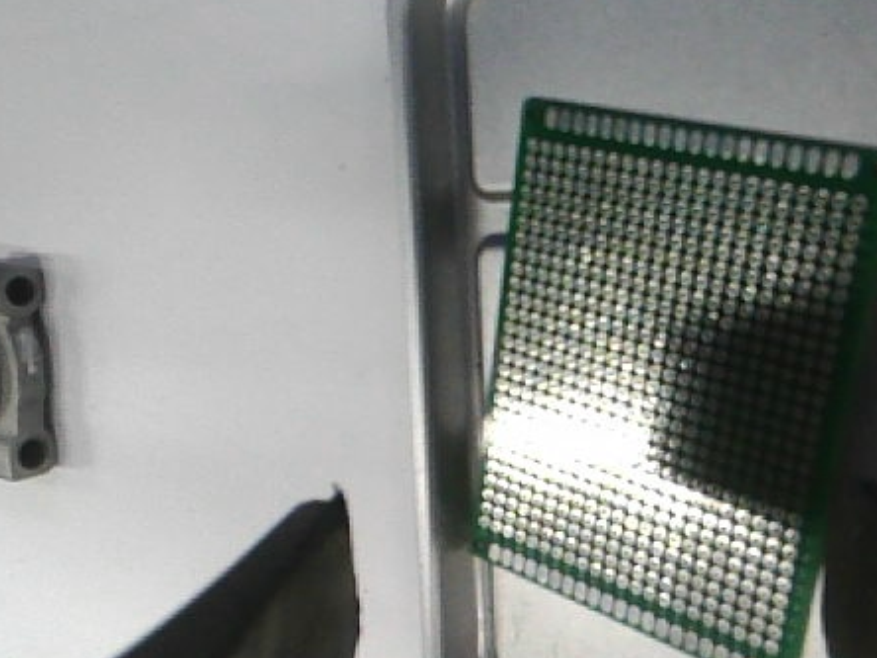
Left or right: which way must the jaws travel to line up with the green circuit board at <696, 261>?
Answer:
Easy: right.
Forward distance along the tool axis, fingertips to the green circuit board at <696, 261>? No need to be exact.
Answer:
Something like 4 centimeters.
